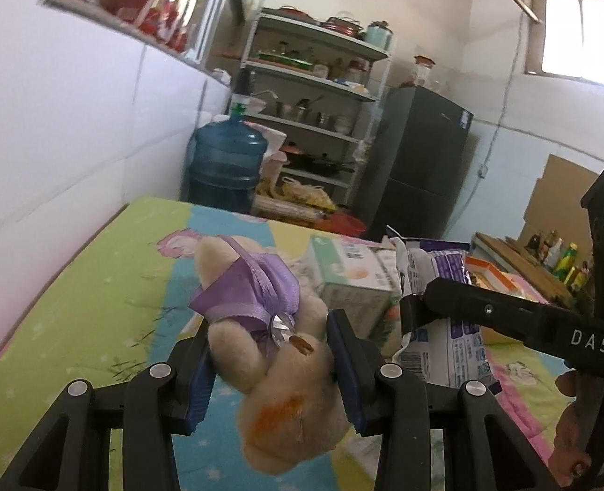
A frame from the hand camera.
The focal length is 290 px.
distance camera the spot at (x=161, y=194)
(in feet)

2.2

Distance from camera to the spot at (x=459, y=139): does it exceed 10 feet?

No

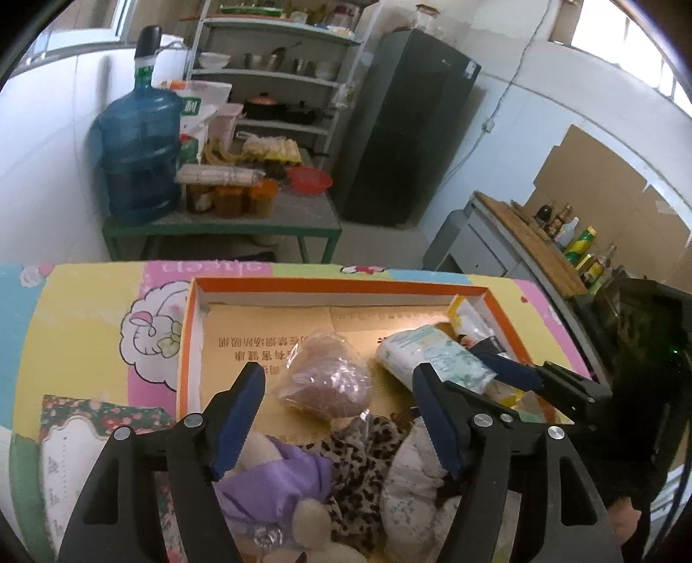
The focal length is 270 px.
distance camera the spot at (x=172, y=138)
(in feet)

1.8

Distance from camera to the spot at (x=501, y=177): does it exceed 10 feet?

No

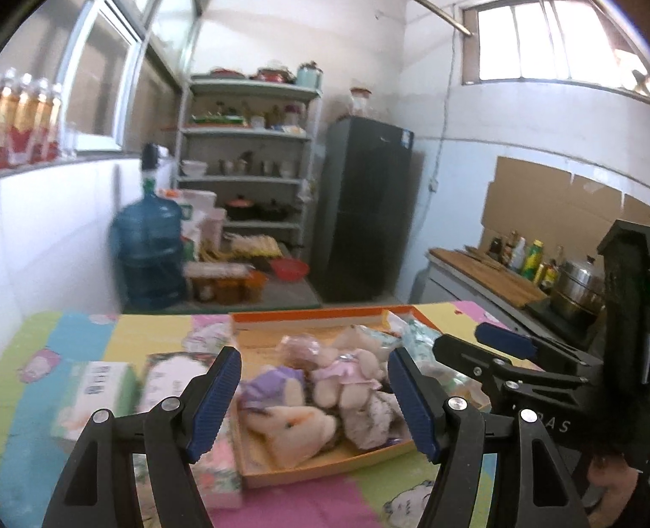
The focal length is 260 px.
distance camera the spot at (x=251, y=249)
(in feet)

4.5

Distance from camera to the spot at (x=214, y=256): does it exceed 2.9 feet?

Yes

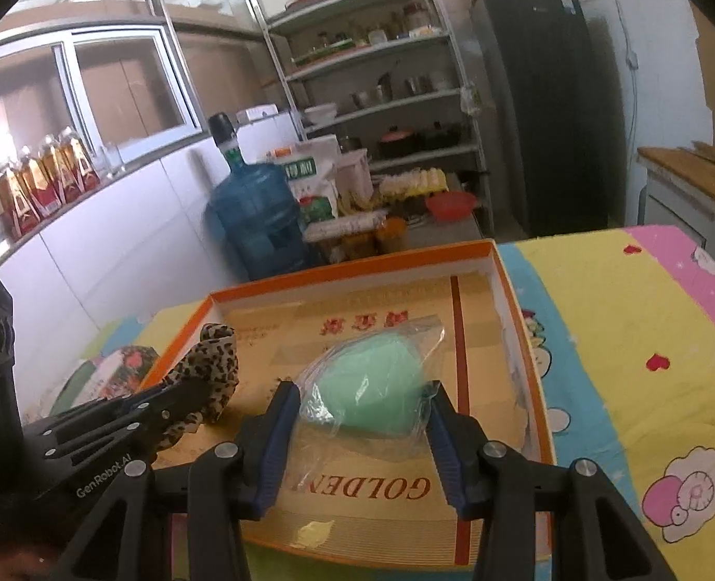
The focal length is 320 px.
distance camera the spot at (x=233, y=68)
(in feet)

4.5

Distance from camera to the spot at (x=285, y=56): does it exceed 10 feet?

No

